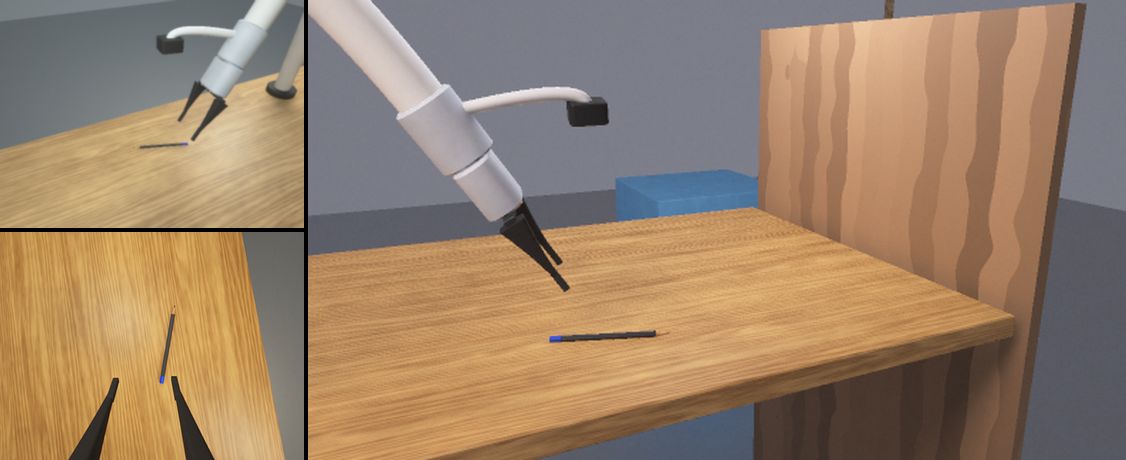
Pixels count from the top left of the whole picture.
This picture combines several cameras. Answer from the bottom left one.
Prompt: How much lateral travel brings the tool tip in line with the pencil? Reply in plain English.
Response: Close to 37 mm right.

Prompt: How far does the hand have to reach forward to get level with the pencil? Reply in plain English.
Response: Still 76 mm.

